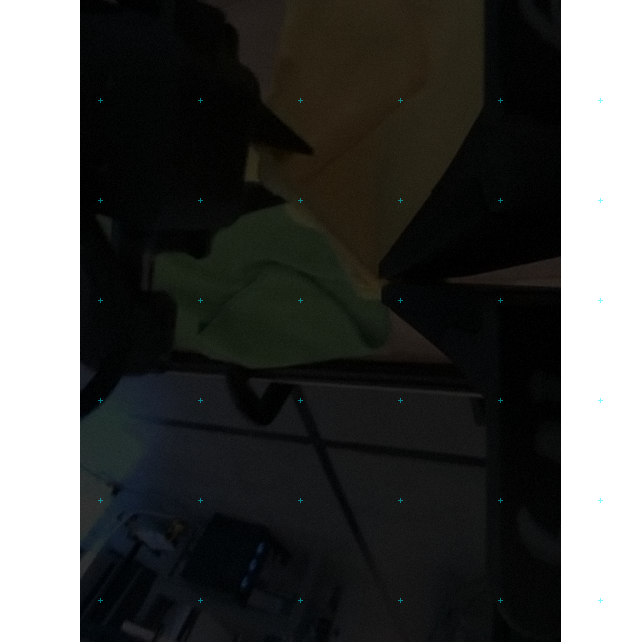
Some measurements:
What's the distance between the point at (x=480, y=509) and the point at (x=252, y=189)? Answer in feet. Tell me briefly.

approx 7.3ft

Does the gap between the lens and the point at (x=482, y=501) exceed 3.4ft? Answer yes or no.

yes

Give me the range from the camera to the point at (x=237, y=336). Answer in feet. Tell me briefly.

Approximately 1.5ft.

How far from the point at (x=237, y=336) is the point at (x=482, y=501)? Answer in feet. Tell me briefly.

Looks like 6.4ft.

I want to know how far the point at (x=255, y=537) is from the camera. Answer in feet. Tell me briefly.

About 10.1ft.

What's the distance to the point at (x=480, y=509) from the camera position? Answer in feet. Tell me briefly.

About 6.7ft from the camera.

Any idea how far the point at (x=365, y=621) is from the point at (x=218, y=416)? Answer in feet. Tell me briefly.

About 8.7ft, straight-line.

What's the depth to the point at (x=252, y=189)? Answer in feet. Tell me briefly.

0.7ft from the camera.

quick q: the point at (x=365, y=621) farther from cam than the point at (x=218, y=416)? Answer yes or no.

yes

